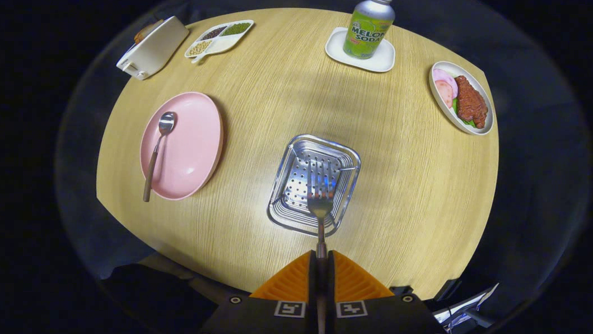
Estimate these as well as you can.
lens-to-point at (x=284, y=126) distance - 280 mm
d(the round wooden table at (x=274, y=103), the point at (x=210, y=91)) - 141 mm
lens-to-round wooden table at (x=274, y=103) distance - 285 mm
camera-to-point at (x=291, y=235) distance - 267 mm
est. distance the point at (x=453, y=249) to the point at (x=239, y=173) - 442 mm
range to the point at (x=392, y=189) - 254 mm
